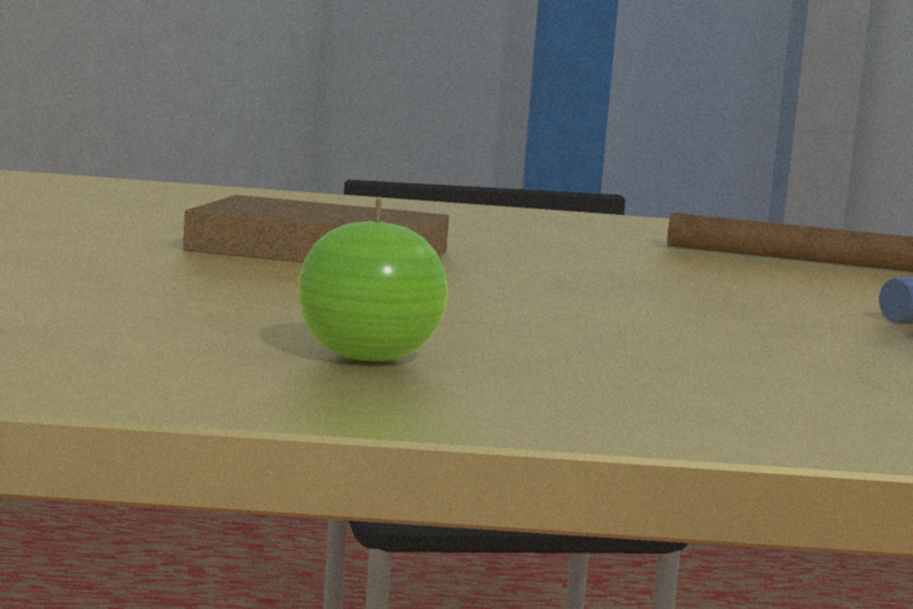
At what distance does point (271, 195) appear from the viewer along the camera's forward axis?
1.27 metres

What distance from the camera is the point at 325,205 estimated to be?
1017 mm

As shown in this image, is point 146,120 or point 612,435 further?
point 146,120

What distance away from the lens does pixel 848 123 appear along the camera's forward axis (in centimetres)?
378.4

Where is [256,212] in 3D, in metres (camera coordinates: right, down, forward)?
(-0.122, -0.056, 0.950)

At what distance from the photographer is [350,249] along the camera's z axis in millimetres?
646

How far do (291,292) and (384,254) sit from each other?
7.53 inches

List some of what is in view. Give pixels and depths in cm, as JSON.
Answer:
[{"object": "box", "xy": [289, 225], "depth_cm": 92.8}]

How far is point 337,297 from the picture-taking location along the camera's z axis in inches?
25.29

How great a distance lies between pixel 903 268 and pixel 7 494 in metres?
0.72

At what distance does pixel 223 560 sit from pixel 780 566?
1.18 m

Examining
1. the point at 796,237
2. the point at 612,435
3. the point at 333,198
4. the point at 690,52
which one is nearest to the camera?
the point at 612,435

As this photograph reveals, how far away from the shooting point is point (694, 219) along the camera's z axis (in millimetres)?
1119

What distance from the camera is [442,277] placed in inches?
26.05

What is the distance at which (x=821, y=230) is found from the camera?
1.10 m

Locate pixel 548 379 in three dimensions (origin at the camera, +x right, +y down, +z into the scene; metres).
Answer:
(0.039, 0.032, 0.663)

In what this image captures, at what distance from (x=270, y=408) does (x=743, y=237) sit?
0.60 m

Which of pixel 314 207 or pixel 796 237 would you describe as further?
pixel 796 237
